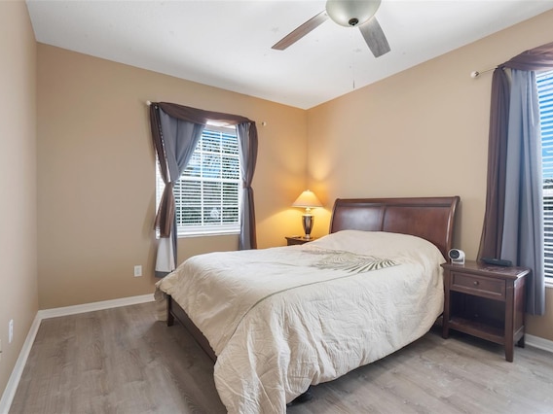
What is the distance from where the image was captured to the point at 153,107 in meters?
3.50

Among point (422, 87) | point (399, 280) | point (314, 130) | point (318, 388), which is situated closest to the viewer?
point (318, 388)

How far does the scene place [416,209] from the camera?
311cm

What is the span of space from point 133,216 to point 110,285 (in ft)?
2.58

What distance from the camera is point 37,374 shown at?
2.04 m

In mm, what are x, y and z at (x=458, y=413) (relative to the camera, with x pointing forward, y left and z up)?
(1597, -992, -1127)

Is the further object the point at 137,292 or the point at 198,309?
the point at 137,292

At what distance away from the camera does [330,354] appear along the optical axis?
1730 mm

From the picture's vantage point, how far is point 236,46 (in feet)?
9.77

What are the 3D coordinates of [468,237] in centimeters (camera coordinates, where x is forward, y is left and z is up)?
(282, -185, -30)

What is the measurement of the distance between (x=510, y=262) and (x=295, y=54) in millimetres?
2741

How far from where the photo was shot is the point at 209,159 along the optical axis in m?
4.03

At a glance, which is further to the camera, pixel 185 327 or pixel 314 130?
pixel 314 130

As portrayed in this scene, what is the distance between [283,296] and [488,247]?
6.62 feet

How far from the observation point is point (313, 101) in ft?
14.8

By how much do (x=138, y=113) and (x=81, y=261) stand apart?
5.69 ft

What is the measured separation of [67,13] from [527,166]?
13.0 ft

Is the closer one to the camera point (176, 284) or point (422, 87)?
point (176, 284)

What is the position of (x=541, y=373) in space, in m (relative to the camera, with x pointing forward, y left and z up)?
(1.97, -1.80, -1.13)

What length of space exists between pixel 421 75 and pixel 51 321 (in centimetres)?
453

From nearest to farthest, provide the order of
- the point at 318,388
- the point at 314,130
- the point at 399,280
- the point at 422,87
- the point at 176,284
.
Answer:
the point at 318,388, the point at 399,280, the point at 176,284, the point at 422,87, the point at 314,130

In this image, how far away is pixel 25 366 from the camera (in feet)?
7.00

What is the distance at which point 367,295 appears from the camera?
6.56ft
